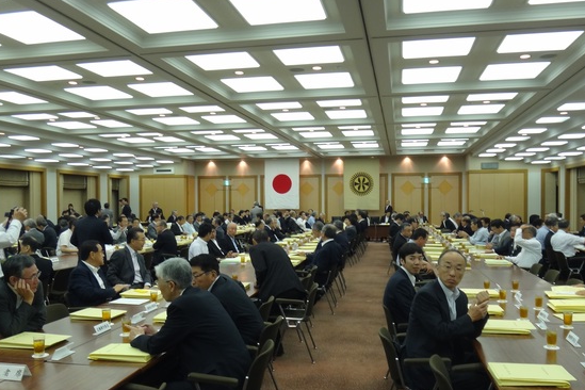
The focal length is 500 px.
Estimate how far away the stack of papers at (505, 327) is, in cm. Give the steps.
Opposite edges: (484, 327), (535, 327)
Actual span ≈ 34.9 cm
Apparent span = 535 - 484 = 51 px
Distance = focal length · actual span / apparent span = 500 · 34.9 / 51 = 342.2 cm
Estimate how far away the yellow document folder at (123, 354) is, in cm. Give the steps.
Opposite edges: (89, 353), (152, 357)
Actual span ≈ 34.9 cm
Apparent span = √((152 - 89)² + (357 - 353)²) = 63 px
Distance = focal length · actual span / apparent span = 500 · 34.9 / 63 = 277.0 cm
